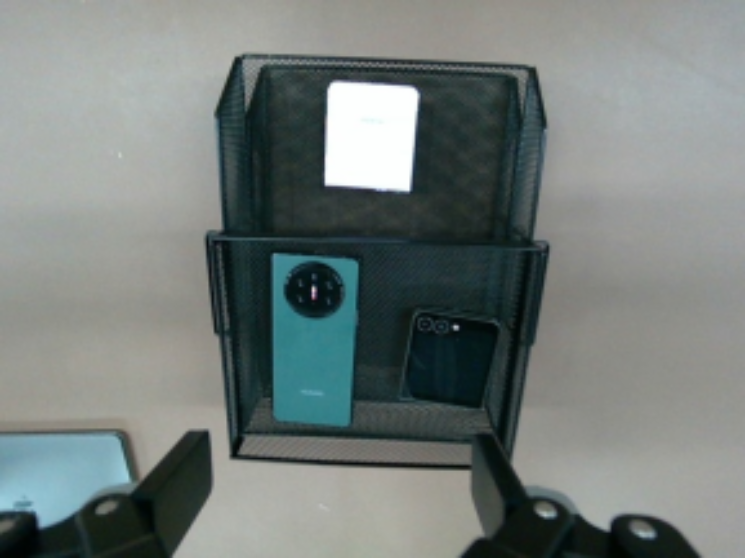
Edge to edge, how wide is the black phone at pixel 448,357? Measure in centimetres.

7.0

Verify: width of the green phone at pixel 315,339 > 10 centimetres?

no

